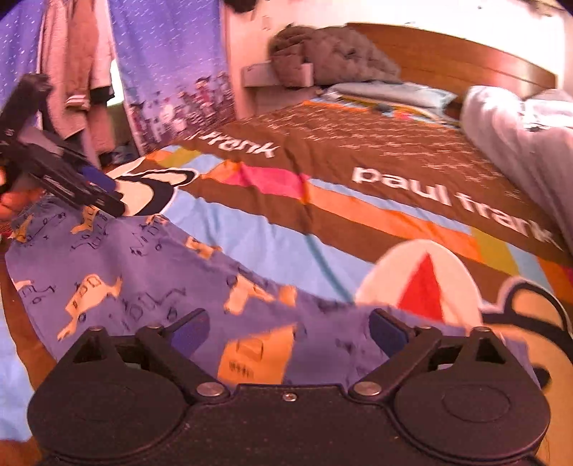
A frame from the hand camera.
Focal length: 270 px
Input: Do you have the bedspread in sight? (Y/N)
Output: Y.
